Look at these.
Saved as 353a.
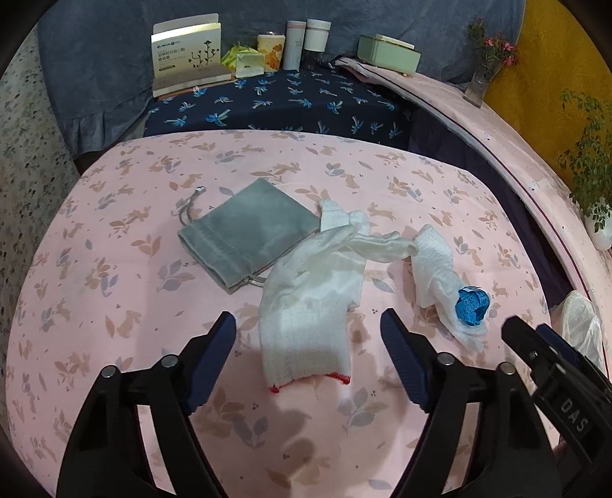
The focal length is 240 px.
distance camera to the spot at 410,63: 56.1 centimeters.
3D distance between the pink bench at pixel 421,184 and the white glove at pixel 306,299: 21.4 centimeters.
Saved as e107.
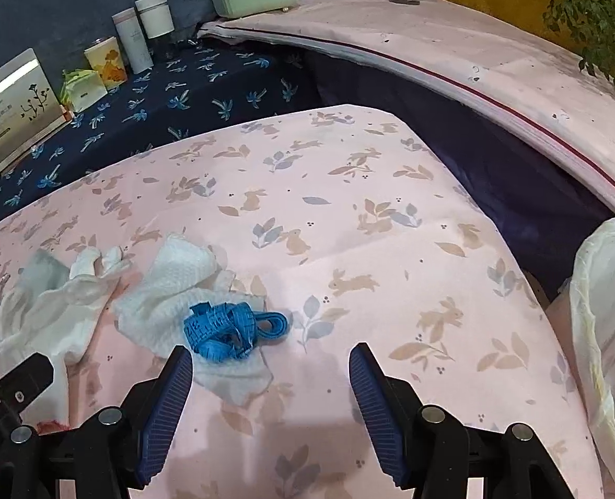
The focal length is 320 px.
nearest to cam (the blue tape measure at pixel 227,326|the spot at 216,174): The blue tape measure at pixel 227,326.
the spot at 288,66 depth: 61.3 centimeters.
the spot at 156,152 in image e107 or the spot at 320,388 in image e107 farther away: The spot at 156,152 in image e107.
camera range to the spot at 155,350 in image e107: 14.8 centimeters.
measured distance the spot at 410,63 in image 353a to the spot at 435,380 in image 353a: 89.8 centimeters.
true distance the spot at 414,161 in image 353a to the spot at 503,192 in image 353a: 37.7 centimeters.
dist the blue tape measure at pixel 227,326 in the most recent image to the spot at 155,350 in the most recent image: 4.1 centimeters.
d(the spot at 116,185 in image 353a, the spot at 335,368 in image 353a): 30.9 centimeters.
